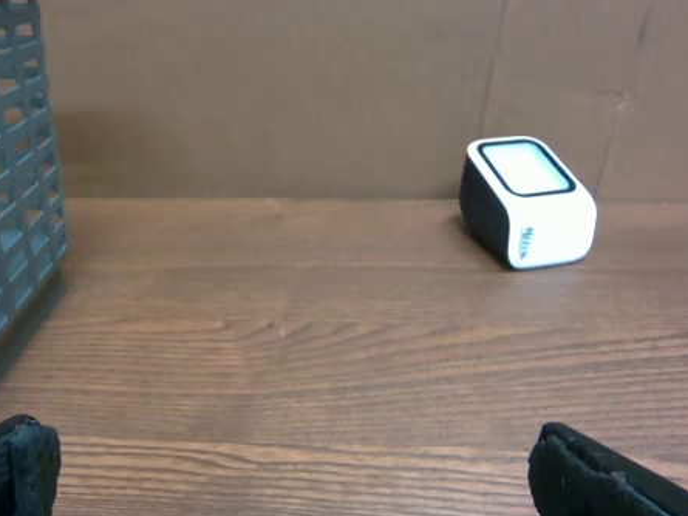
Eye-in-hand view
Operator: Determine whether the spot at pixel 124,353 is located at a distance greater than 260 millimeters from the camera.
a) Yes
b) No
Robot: a) Yes
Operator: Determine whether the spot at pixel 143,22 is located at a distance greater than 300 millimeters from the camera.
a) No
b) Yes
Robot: b) Yes
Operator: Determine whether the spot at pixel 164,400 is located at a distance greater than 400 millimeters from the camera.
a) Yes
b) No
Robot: b) No
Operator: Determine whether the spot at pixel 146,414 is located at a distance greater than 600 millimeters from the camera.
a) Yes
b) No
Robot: b) No
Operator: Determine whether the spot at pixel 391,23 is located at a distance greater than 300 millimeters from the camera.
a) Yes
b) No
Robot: a) Yes
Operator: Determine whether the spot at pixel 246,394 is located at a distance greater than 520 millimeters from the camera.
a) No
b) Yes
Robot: a) No
